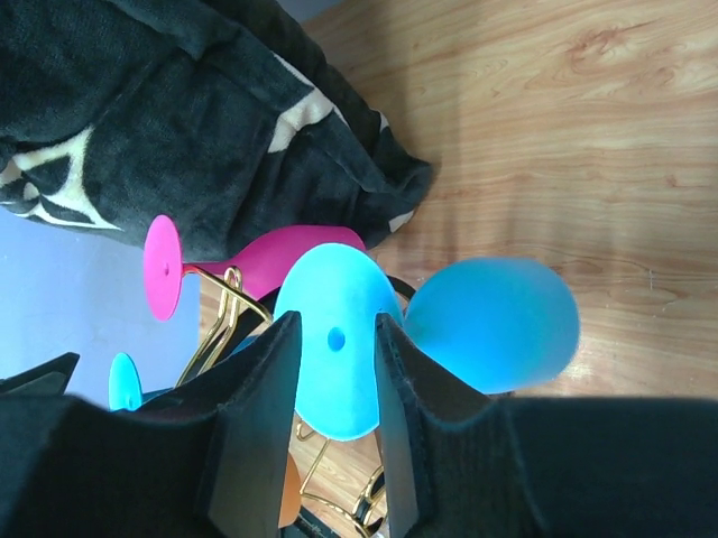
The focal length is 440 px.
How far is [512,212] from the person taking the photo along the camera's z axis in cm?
39.2

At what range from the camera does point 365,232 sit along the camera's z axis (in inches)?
17.79

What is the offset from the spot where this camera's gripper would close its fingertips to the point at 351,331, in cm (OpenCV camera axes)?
(0.5, 0.4, 1.3)

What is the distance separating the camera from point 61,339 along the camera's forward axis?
79.6cm

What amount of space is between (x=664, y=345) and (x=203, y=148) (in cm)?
37.2

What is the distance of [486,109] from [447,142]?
0.050m

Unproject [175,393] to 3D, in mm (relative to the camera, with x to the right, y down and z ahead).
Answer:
(-33, 24, 80)

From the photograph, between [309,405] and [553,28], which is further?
[553,28]

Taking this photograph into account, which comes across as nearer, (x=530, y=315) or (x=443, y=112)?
(x=530, y=315)

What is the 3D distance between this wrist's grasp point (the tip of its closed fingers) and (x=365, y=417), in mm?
35

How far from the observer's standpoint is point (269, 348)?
108mm

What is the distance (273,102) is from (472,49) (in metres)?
0.209

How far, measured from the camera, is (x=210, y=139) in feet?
1.122

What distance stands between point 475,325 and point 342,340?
0.267 feet

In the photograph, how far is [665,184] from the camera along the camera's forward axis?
305mm

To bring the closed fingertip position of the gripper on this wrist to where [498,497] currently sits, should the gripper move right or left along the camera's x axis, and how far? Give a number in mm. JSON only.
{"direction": "right", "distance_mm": 19}

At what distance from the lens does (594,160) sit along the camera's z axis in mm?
341

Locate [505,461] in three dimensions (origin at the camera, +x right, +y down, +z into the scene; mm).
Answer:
(12, 16, 35)

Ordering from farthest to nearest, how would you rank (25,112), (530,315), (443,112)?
(443,112) > (25,112) > (530,315)

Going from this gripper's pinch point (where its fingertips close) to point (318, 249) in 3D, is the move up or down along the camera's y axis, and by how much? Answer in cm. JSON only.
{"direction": "up", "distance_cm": 2.6}

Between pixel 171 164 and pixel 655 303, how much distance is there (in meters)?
0.377

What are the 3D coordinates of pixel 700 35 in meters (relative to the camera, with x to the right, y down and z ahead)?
(0.232, -0.156, 0.292)

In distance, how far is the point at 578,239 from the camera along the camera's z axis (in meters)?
0.350

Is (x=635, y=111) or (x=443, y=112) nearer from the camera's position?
(x=635, y=111)

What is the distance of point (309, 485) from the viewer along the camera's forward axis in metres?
0.620

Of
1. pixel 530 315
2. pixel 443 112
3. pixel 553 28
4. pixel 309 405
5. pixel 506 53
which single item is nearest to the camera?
pixel 309 405

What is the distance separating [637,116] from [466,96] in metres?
0.158
